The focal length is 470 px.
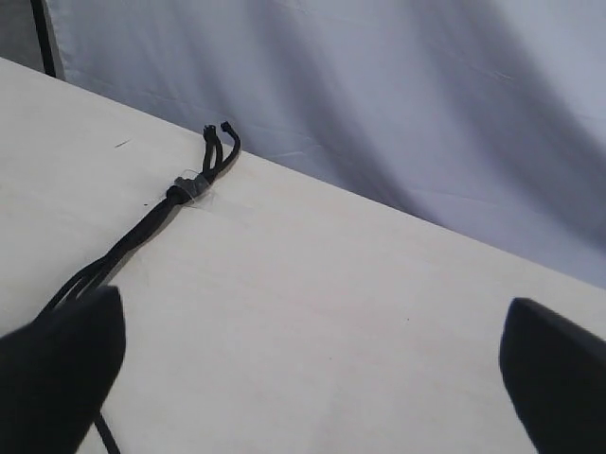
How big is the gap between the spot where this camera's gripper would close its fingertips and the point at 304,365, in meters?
0.296

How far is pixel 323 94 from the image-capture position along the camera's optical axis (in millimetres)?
878

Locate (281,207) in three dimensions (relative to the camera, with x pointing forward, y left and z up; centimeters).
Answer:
(54.2, 2.4, 0.2)

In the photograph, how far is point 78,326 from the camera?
9.9cm

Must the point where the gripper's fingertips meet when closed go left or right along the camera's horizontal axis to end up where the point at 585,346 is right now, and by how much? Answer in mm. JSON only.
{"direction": "right", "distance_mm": 53}

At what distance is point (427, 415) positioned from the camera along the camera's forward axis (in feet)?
1.269

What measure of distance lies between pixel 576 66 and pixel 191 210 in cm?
58.0

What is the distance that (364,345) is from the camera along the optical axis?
0.425m

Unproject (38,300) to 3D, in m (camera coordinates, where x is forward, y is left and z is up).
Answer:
(0.400, 0.224, -0.077)

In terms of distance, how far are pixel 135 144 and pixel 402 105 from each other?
1.555 ft

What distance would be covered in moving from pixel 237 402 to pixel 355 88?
62.5cm

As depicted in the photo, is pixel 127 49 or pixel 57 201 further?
pixel 127 49

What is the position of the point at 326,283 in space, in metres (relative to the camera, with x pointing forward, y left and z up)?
(0.470, -0.024, -0.075)

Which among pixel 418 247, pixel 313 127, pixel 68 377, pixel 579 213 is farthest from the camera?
pixel 313 127

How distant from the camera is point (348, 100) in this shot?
865mm

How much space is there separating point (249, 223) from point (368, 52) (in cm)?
44.5

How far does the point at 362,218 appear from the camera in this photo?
554mm

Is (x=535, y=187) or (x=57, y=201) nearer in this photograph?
(x=57, y=201)

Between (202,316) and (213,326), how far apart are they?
0.049 feet

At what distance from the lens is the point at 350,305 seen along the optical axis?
45.5cm

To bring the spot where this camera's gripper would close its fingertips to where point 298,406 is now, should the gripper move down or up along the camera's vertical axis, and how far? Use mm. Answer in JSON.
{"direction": "down", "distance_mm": 123}

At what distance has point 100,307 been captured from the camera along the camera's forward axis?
0.351ft

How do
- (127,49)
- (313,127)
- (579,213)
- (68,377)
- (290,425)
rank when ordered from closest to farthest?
(68,377), (290,425), (579,213), (313,127), (127,49)

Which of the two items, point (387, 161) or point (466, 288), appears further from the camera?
point (387, 161)

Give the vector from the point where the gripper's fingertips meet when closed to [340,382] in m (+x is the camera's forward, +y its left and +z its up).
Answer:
(0.274, -0.030, -0.112)

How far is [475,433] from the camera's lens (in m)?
0.383
